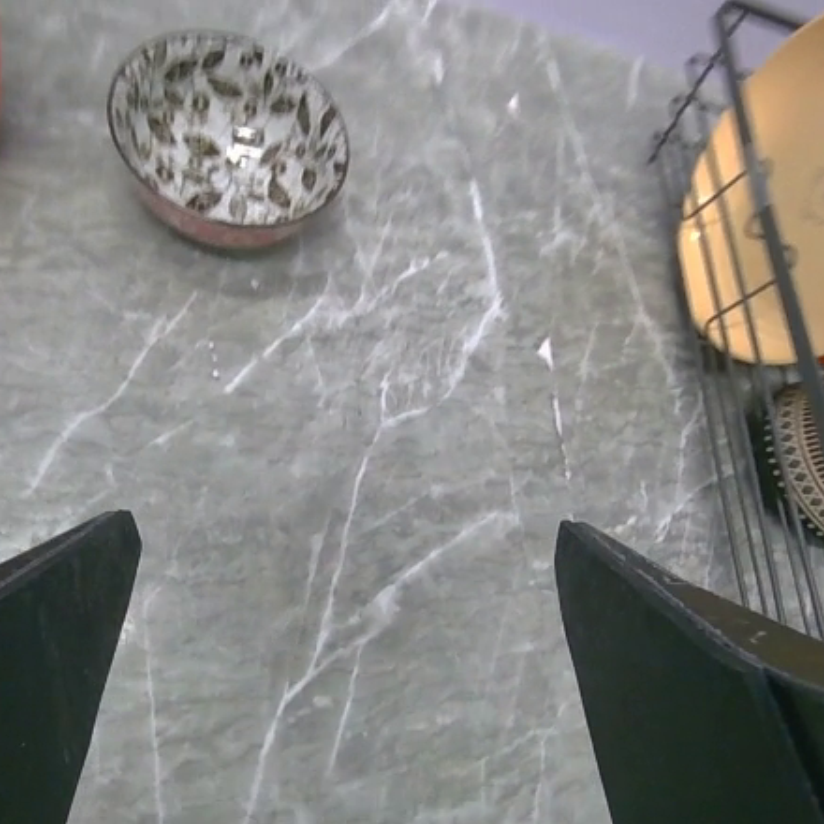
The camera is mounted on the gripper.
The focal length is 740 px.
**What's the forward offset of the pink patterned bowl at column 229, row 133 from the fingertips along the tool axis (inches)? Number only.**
12.1

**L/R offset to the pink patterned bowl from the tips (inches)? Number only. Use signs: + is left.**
3.1

